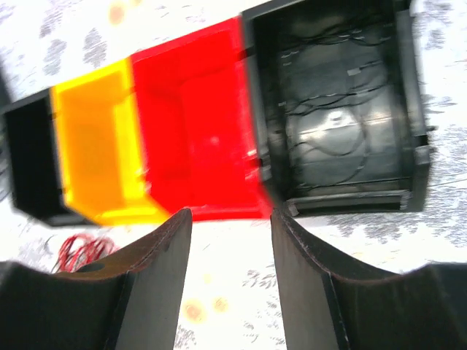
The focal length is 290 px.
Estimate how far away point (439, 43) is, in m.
0.241
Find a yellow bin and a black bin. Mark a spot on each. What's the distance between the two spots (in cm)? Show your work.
Yellow bin: at (95, 105), depth ≈ 37.0 cm
Black bin: at (344, 147), depth ≈ 27.6 cm
Offset in the image plane ≈ 29.5 cm
Depth offset = 37.0 − 27.6 = 9.4 cm
Distance = √(offset in the image plane² + depth offset²) = √(29.5² + 9.4²) = 31.0 cm
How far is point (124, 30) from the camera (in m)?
0.385
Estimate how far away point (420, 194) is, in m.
0.212
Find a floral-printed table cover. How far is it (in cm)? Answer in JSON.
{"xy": [55, 40], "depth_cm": 44.5}
